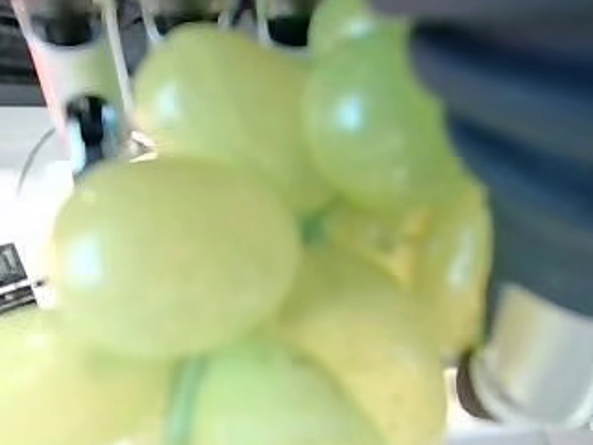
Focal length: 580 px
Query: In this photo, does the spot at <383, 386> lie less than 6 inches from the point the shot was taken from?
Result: yes
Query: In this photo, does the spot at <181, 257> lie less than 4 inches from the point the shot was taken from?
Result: yes
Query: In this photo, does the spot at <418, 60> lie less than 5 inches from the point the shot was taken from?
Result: yes
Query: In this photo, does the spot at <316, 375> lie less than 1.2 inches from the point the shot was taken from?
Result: no
